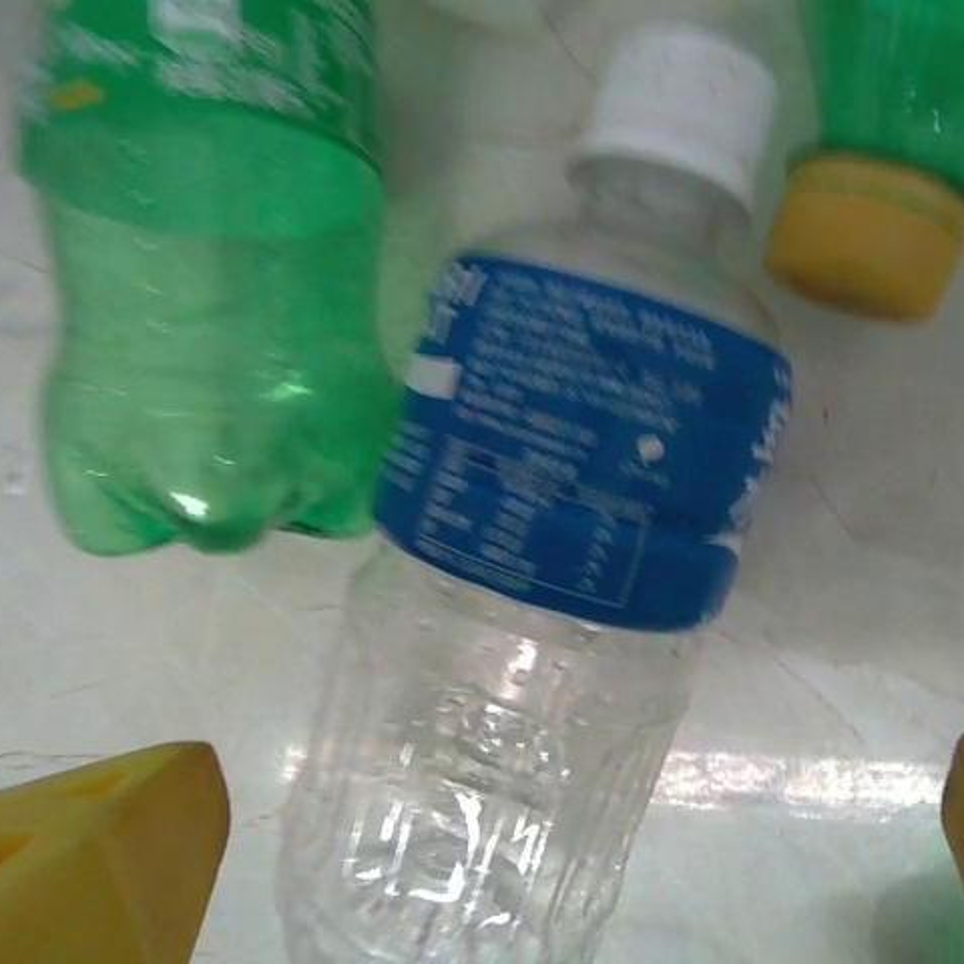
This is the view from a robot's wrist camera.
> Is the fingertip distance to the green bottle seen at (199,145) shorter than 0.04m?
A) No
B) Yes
A)
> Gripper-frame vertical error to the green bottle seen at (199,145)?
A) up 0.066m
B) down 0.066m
A)
